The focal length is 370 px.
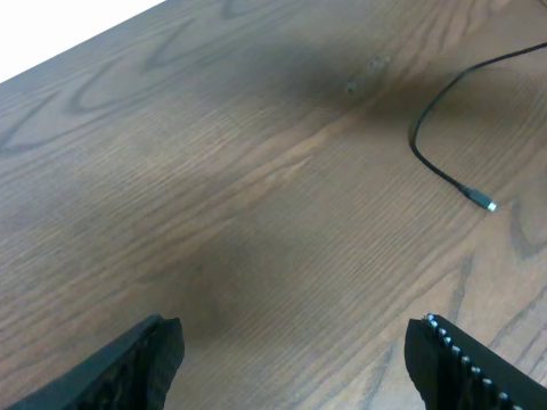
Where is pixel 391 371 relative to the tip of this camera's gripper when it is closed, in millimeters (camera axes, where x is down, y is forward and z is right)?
(100, 194, 89)

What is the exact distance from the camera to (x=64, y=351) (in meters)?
0.314

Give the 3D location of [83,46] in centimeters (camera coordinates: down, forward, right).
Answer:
(-21.0, 50.2, -25.0)

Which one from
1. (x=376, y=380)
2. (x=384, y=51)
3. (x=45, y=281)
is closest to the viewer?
(x=376, y=380)

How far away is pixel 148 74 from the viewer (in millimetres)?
470

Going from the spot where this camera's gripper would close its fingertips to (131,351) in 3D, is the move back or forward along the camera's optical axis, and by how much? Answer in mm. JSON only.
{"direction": "back", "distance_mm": 21}

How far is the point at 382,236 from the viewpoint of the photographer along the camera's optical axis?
0.346 m

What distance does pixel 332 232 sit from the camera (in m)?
0.351

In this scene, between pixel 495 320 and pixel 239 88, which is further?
pixel 239 88

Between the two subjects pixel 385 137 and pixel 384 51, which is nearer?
pixel 385 137

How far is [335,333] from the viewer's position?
30.7cm

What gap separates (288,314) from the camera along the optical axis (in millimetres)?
317

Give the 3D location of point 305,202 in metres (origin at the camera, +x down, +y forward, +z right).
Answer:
(-0.003, 0.369, 0.033)

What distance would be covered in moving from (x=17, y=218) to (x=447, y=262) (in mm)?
417

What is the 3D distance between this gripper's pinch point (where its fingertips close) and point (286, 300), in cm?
23.3

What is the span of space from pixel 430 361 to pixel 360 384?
24.4 centimetres

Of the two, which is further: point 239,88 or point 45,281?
point 239,88

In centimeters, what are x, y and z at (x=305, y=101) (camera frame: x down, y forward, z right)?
(-12.1, 43.4, 3.9)

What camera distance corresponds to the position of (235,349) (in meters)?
0.306

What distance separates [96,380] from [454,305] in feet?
1.031

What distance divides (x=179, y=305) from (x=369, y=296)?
166 millimetres

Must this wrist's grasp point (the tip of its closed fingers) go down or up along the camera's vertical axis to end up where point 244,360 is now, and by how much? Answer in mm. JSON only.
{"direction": "down", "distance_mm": 92}

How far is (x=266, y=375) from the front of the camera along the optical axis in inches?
11.61

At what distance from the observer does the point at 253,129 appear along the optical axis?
41.8cm

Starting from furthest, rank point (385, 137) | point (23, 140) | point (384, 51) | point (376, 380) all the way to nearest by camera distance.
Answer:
point (384, 51)
point (23, 140)
point (385, 137)
point (376, 380)

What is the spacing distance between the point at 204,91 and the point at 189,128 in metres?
0.058

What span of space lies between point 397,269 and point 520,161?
190 millimetres
